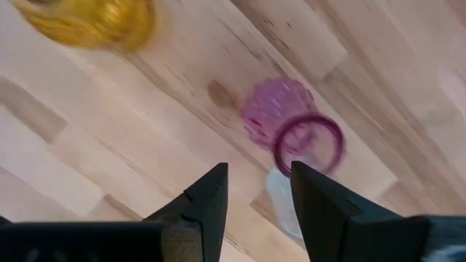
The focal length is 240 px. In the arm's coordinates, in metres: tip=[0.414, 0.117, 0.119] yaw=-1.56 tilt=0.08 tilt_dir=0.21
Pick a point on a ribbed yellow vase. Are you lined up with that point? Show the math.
Ribbed yellow vase: at (91, 24)
Spot straight below the gripper: (250, 114)
Gap right in the image ≈ -0.089 m
Gap up in the image ≈ 0.068 m
Image right, in the arm's axes = (cos(yaw), sin(yaw)) = (cos(-1.56), sin(-1.56)) = (0.011, -1.000)
Image up, in the arm's axes = (-sin(yaw), cos(yaw)) = (1.000, 0.011)
Move = gap right × image right + gap up × image up = -0.089 × (0.011, -1.000) + 0.068 × (1.000, 0.011) = (0.067, 0.090) m
Goal = tip + move = (0.414, 0.117) + (0.067, 0.090) = (0.481, 0.207) m
Length of the move = √(0.067² + 0.090²) = 0.112 m
Lined up (within 0.02 m)? 0.112 ≥ 0.02, so no
